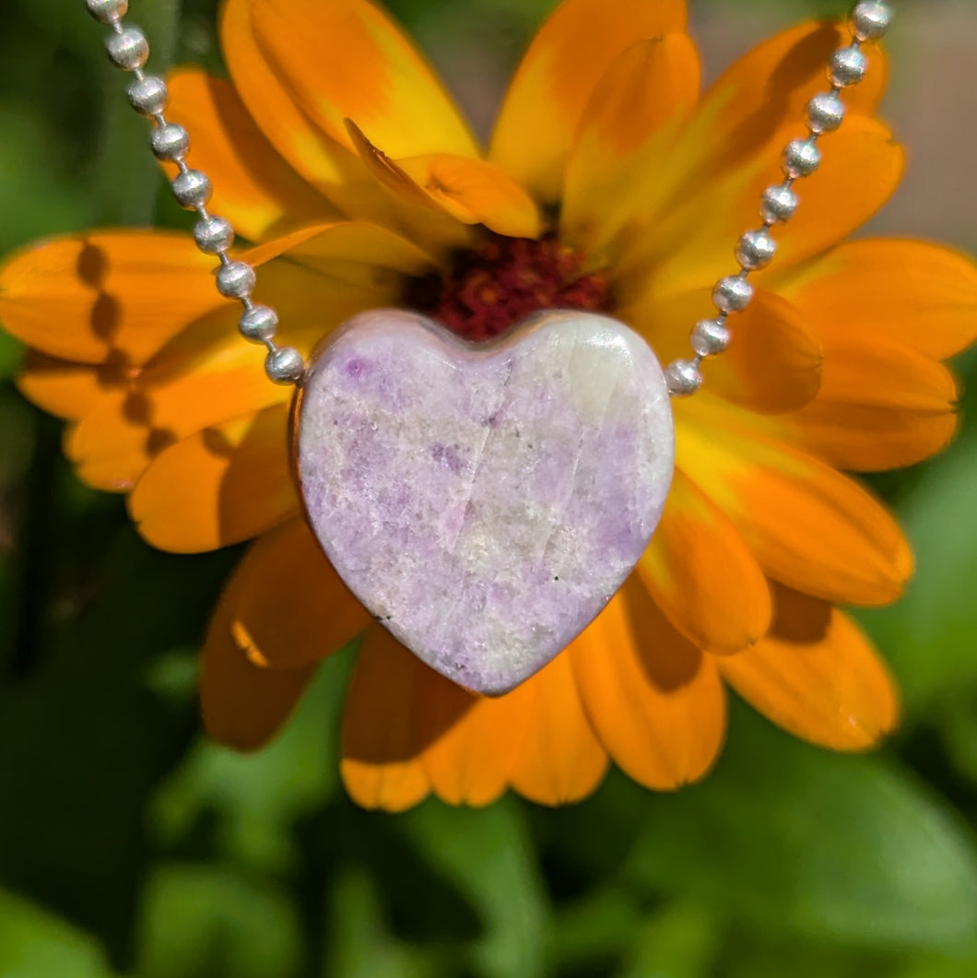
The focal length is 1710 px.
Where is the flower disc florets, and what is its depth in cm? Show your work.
Location: (506, 286)
Endpoints: (404, 300), (599, 276)
Size in pixels = sqrt((599 - 404)^2 + (300 - 276)^2) = 196 px
True size: about 1.2 cm
Depth = focal length * true size / size in pixels = 1710 * 1.2 / 196 = 10.5 cm
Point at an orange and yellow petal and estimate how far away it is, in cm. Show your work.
Location: (217, 371)
Endpoints: (78, 465), (383, 269)
Size in pixels = sqrt((383 - 78)^2 + (465 - 269)^2) = 363 px
True size: about 2.1 cm
Depth = focal length * true size / size in pixels = 1710 * 2.1 / 363 = 9.9 cm
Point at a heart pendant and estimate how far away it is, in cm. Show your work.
Location: (483, 480)
Endpoints: (299, 475), (668, 483)
Size in pixels = sqrt((668 - 299)^2 + (483 - 475)^2) = 369 px
True size: about 2.0 cm
Depth = focal length * true size / size in pixels = 1710 * 2.0 / 369 = 9.3 cm
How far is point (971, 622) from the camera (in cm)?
15.0
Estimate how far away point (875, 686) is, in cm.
10.8
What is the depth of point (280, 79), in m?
0.094
